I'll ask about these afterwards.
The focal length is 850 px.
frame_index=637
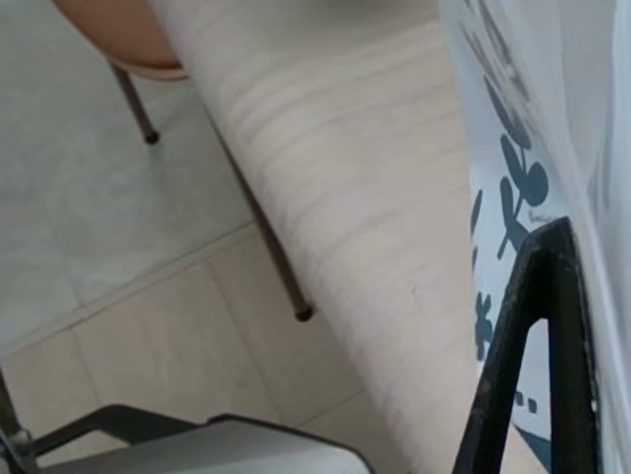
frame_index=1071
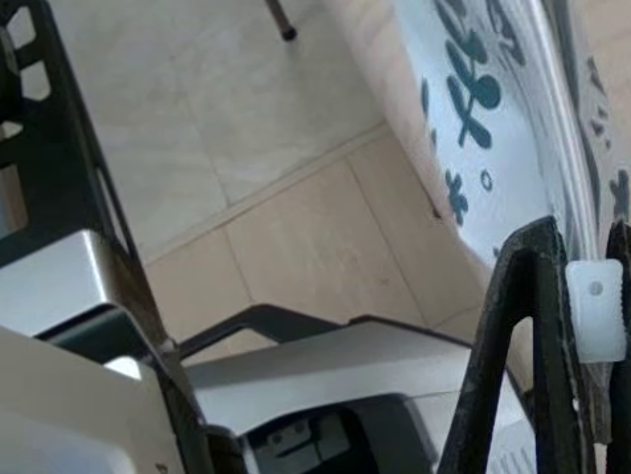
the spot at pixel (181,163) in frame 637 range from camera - 142 cm.
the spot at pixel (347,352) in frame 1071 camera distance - 87 cm.
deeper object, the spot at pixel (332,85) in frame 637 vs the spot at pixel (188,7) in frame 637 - The spot at pixel (188,7) in frame 637.
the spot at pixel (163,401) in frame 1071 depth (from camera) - 51 cm.
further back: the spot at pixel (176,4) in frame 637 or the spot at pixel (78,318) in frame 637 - The spot at pixel (78,318) in frame 637.
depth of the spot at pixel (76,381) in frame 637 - 128 cm.
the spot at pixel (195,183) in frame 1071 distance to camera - 138 cm.
